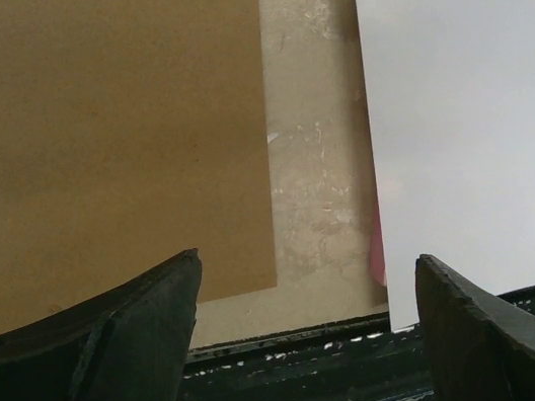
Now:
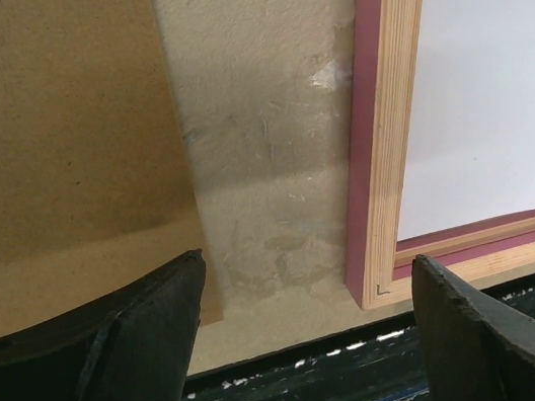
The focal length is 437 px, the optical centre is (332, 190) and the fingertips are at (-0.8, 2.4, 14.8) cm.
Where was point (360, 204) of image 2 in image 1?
[375, 203]
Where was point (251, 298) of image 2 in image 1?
[298, 272]
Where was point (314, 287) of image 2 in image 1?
[345, 269]
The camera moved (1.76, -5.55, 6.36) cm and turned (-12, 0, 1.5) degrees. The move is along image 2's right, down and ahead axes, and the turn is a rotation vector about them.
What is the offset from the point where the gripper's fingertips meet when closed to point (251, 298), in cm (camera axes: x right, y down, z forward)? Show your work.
Match in image 1: (298, 272)
Lens distortion: small
Corrected for the turn = (298, 272) rotated by (12, 0, -1.5) degrees = (300, 180)
Shift in y = 180 - 298 = -118 px
Pixels from centre = 180 - 190 = -10 px
Depth = (focal length * move down - pixels from centre * move ahead) / shift = (437 * (-5.55) - (-10) * 6.36) / (-118) = (-2425.35 - (-63.6)) / (-118) = -2361.75 / (-118) = 20.0 cm
Right of the camera = (x - centre x) * depth / focal length = (251 - 332) * 20.0 / 437 = -3.7 cm
Down from the camera = (y - centre y) * depth / focal length = (298 - 190) * 20.0 / 437 = 4.9 cm
From the fingertips = (right, down, depth) - fingertips = (-3.7, 4.9, 20.0) - (-0.8, 2.4, 14.8) = (-2.9, 2.5, 5.2) cm
Between the fingers? no
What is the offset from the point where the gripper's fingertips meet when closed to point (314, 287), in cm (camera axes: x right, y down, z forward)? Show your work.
Match in image 1: (345, 269)
Lens distortion: small
Corrected for the turn = (345, 269) rotated by (12, 0, -1.5) degrees = (346, 176)
Shift in y = 176 - 287 = -111 px
Pixels from centre = 176 - 190 = -14 px
Depth = (focal length * move down - pixels from centre * move ahead) / shift = (437 * (-5.55) - (-14) * 6.36) / (-111) = (-2425.35 - (-89.04)) / (-111) = -2336.31 / (-111) = 21.0 cm
Right of the camera = (x - centre x) * depth / focal length = (314 - 332) * 21.0 / 437 = -0.9 cm
Down from the camera = (y - centre y) * depth / focal length = (287 - 190) * 21.0 / 437 = 4.7 cm
From the fingertips = (right, down, depth) - fingertips = (-0.9, 4.7, 21.0) - (-0.8, 2.4, 14.8) = (-0.1, 2.3, 6.2) cm
Between the fingers? no
